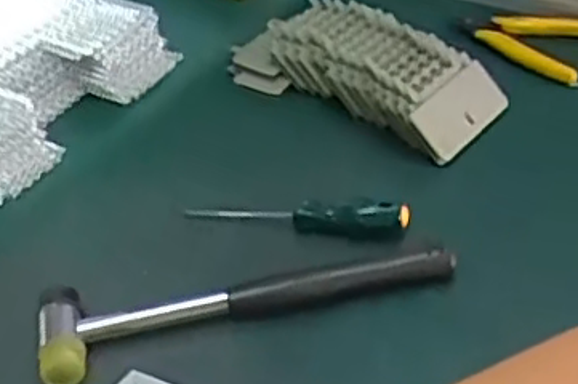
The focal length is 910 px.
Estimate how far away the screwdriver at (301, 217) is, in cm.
57.5
